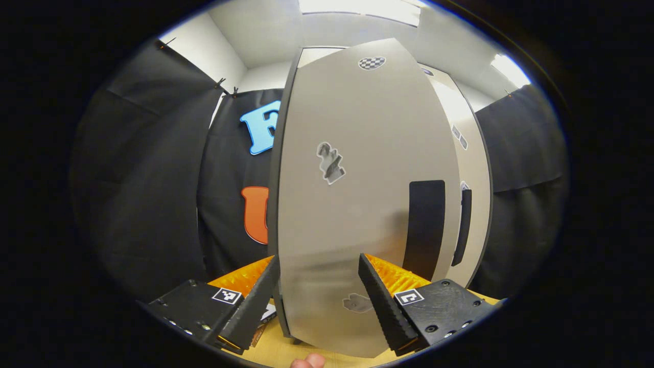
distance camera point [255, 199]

697 mm

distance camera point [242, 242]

663 mm

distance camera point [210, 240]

645 mm

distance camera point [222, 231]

654 mm

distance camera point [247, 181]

730 mm

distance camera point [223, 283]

77 mm

